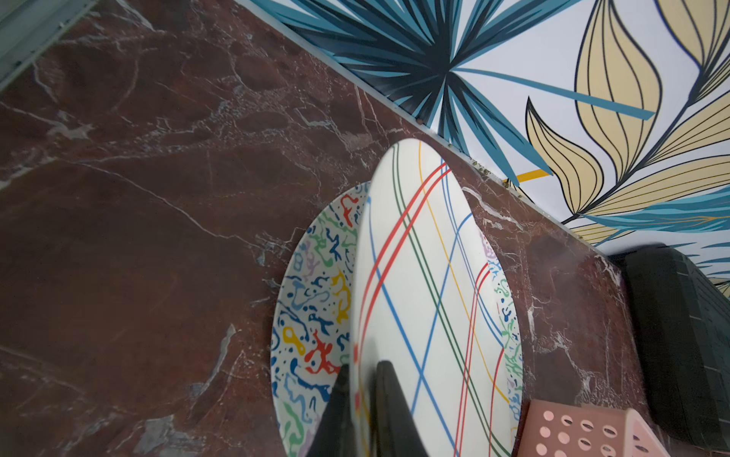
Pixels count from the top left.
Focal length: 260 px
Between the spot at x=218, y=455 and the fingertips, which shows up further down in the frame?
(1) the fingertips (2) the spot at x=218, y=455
(2) the spot at x=218, y=455
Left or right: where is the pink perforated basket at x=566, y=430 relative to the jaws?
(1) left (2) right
(2) right
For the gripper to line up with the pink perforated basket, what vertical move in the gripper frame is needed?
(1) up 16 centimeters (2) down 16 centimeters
(2) down 16 centimeters
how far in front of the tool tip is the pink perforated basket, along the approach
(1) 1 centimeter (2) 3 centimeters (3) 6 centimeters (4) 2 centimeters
(3) 6 centimeters
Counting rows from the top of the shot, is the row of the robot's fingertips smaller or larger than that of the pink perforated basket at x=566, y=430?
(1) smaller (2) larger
(1) smaller
